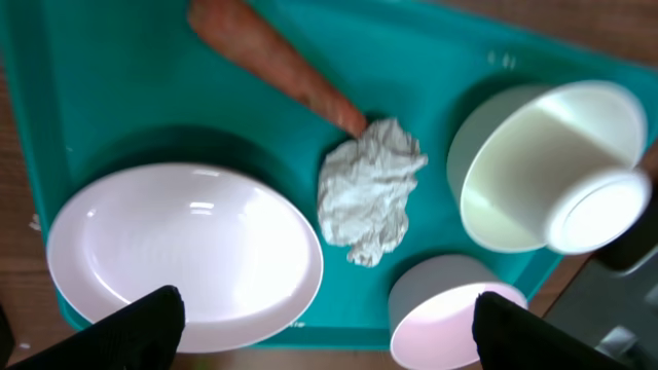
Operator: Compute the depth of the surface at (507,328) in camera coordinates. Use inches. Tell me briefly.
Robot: Looks like 3.1 in.
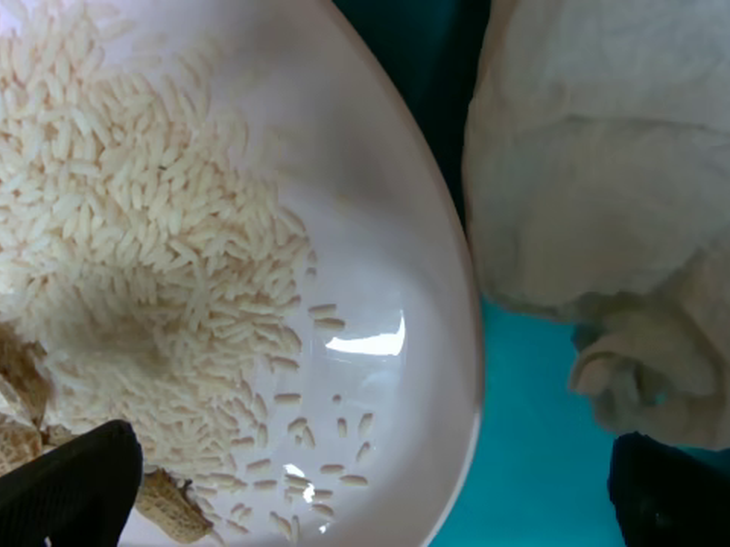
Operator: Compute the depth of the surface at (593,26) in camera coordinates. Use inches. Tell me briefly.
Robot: Looks like 2.3 in.
